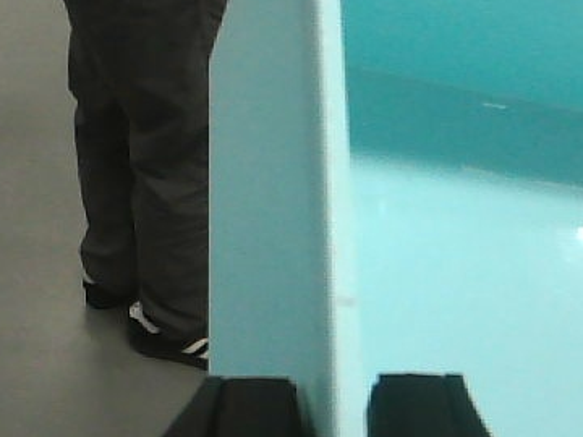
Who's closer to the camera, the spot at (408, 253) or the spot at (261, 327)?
the spot at (261, 327)

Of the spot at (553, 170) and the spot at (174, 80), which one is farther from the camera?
the spot at (174, 80)

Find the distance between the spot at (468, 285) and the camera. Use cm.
23.6 centimeters

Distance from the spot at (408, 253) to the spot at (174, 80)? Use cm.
82.3 centimeters

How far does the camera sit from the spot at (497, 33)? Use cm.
24.3 centimeters

